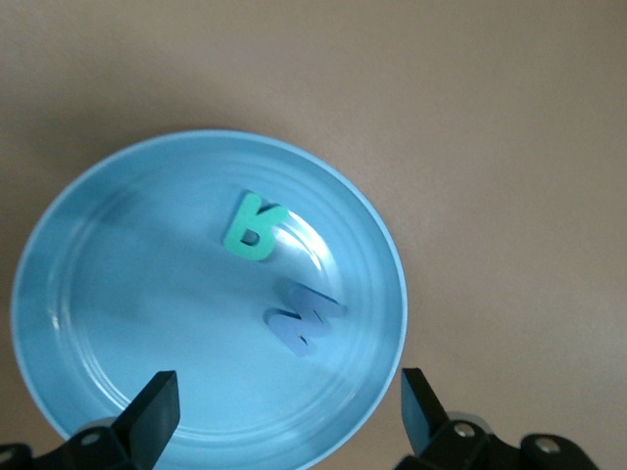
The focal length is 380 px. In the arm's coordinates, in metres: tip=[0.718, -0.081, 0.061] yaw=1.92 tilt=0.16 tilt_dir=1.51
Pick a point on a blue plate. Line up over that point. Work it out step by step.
Blue plate: pixel (393, 264)
Where the gripper would land: (282, 325)
Error right in the picture: about 0.059 m
Error up in the picture: about 0.037 m
Picture right, in the arm's axes = (cos(yaw), sin(yaw)) = (cos(1.92), sin(1.92)) = (-0.342, 0.940)
Picture up, in the arm's axes = (-sin(yaw), cos(yaw)) = (-0.940, -0.342)
Move = error right * picture right + error up * picture up = 0.059 * (-0.342, 0.940) + 0.037 * (-0.940, -0.342) = (-0.055, 0.043) m
Goal = tip + move = (0.718, -0.081) + (-0.055, 0.043) = (0.663, -0.038) m
Length of the move = sqrt((-0.055)^2 + 0.043^2) = 0.070 m
Lined up to begin with (within 0.02 m)? 0.070 >= 0.02, so no
